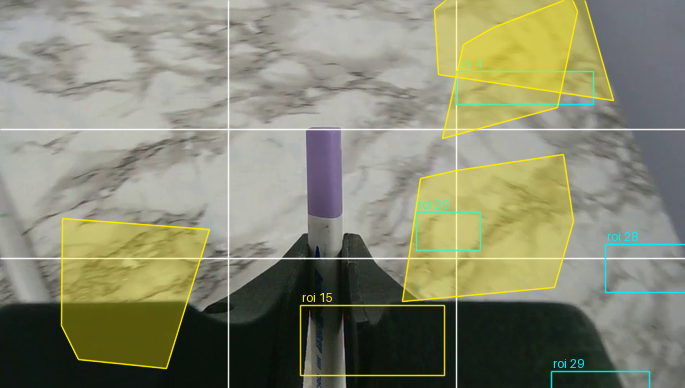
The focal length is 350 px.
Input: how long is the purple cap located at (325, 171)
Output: 3.1 cm.
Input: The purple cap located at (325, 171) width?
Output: 1.2 cm.
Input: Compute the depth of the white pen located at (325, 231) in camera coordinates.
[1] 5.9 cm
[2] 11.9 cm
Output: [2]
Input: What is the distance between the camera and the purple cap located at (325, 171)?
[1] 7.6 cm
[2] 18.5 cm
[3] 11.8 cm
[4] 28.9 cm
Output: [3]
